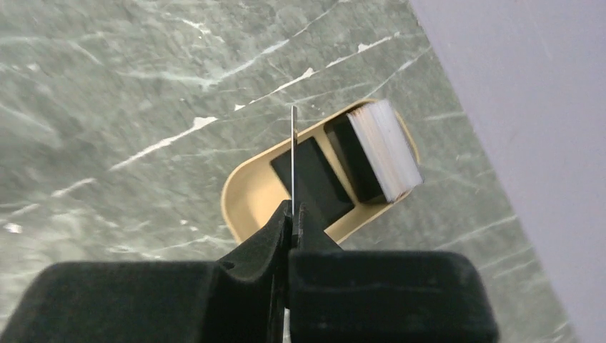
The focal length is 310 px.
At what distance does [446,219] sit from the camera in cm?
36.3

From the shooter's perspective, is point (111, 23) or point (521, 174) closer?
point (111, 23)

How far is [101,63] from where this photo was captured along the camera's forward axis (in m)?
0.264

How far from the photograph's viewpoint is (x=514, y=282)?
15.27 inches

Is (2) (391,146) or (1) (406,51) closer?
(2) (391,146)

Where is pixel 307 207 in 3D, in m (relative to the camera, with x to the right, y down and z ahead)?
(-0.001, 0.037, 0.305)

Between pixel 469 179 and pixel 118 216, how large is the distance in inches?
14.86

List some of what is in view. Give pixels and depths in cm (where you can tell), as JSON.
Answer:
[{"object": "card", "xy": [293, 153]}, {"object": "tray", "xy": [246, 196], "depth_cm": 28.9}]

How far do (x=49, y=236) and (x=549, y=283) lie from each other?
55.8cm

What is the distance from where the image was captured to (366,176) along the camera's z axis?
0.939ft

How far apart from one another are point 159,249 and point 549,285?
0.475m

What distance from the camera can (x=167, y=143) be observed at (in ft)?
0.903

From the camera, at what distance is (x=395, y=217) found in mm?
342

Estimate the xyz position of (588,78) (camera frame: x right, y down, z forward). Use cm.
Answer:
(24.3, -8.0, 26.6)

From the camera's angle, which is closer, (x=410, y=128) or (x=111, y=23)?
(x=111, y=23)

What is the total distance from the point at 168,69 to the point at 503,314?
0.466 meters

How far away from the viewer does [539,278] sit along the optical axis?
0.401 m

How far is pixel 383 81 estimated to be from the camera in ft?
1.153
